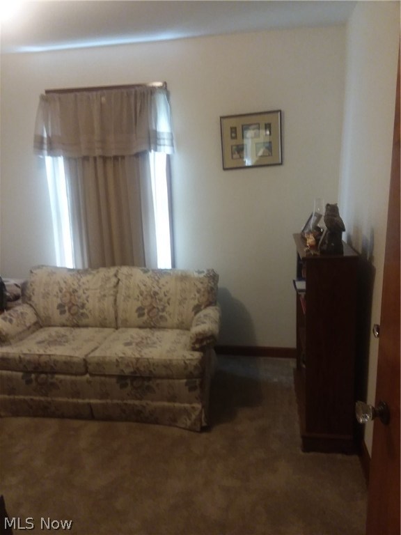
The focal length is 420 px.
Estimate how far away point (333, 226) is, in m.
1.99
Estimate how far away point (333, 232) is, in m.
1.99
